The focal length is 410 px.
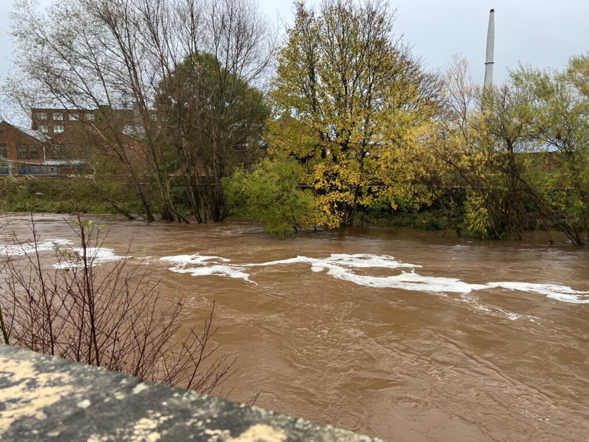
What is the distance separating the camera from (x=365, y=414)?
4109mm

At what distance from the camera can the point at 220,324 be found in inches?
254

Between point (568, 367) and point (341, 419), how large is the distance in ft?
10.4

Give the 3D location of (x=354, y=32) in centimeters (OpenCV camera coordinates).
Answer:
(243, -763, 1669)

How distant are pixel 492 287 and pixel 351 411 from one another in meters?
5.99

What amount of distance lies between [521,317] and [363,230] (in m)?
12.5

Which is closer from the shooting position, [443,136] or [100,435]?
[100,435]

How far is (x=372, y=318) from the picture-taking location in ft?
22.6

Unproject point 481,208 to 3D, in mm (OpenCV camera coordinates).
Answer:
(6905, -477, 15203)

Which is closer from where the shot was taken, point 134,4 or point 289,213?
point 289,213

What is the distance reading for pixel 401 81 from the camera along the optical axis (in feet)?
55.6

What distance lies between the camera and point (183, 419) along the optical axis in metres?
0.83

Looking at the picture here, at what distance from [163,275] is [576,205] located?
42.2ft

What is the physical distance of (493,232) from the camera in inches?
633

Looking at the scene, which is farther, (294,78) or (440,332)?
(294,78)

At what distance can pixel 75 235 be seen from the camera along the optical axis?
16.1 meters

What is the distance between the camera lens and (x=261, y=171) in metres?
15.9

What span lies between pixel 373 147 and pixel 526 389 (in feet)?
43.4

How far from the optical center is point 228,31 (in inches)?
781

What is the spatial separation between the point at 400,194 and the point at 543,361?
37.9ft

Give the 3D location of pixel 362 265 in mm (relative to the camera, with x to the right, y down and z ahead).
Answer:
(1845, 1191, 11156)

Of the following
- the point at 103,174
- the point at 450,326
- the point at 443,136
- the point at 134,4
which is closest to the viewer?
the point at 450,326

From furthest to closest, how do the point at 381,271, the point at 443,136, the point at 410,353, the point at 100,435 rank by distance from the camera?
the point at 443,136, the point at 381,271, the point at 410,353, the point at 100,435
